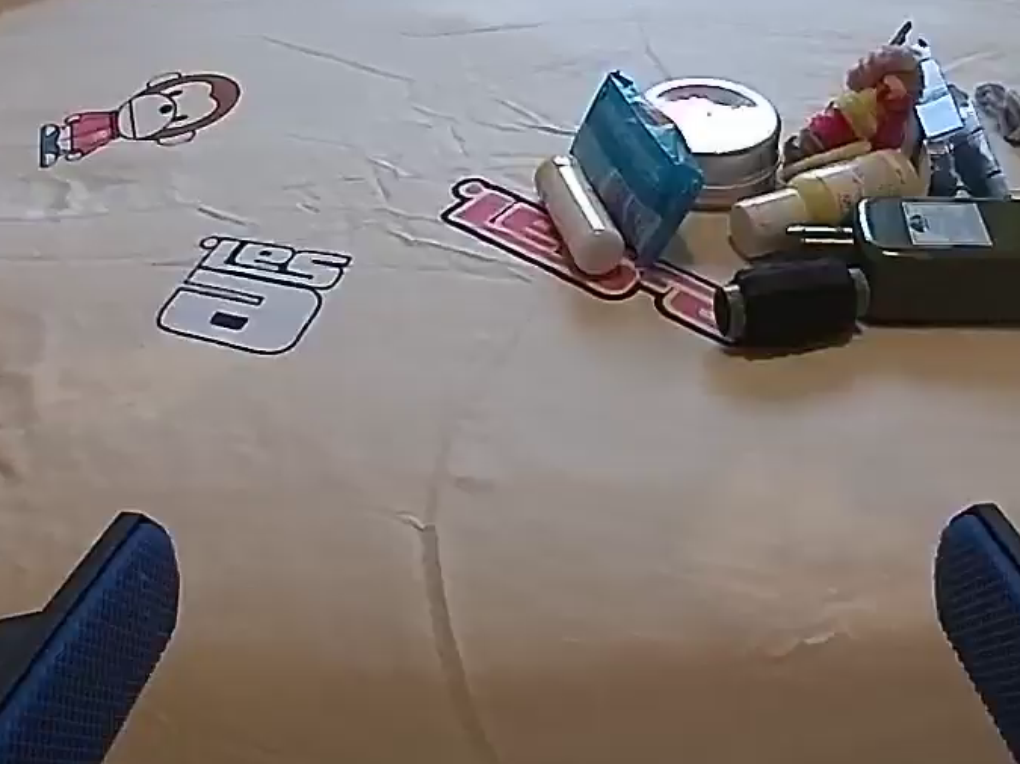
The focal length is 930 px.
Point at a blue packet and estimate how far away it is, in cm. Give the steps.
Position in the image: (633, 153)
Opposite edges: (594, 190), (682, 136)
Apparent size = √((682 − 594)² + (190 − 136)²) = 103 px
Physical size ≈ 4.2 cm
Distance from the camera = focal length × physical size / apparent size = 930 × 4.2 / 103 = 37.9 cm
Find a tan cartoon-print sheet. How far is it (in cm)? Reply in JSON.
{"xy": [558, 657], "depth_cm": 23.3}
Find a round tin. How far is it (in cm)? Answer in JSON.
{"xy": [733, 132], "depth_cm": 39.1}
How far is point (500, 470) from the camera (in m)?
0.277
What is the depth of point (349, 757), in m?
0.227
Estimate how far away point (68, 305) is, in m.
0.340
